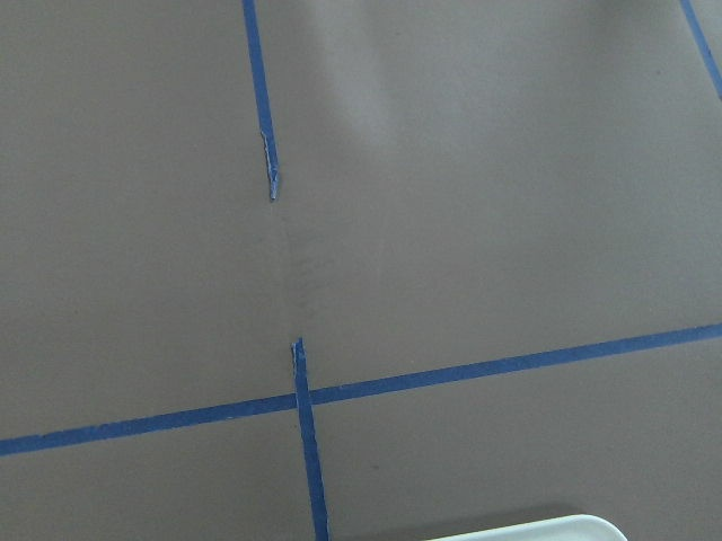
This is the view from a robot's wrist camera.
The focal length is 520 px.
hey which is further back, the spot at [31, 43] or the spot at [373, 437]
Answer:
spot at [31, 43]
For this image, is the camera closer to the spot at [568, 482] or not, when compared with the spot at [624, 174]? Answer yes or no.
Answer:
yes
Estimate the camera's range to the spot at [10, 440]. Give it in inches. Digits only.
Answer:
13.1
